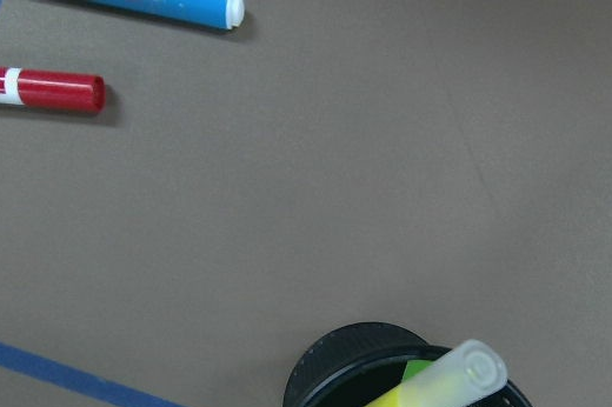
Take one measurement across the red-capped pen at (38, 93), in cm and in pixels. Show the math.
Physical size ≈ 1.5 cm
Endpoints: (37, 106), (40, 71)
Size in pixels = √((40 - 37)² + (106 - 71)²) = 35 px
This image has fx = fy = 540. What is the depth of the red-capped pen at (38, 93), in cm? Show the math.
Depth = focal length × physical size / size in pixels = 540 × 1.5 / 35 = 23.1 cm
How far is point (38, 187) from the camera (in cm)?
24.2
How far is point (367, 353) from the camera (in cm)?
17.7
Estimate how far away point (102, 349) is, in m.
0.247
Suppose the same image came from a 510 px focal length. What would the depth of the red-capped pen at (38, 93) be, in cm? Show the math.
Depth = focal length × physical size / size in pixels = 510 × 1.5 / 35 = 21.9 cm
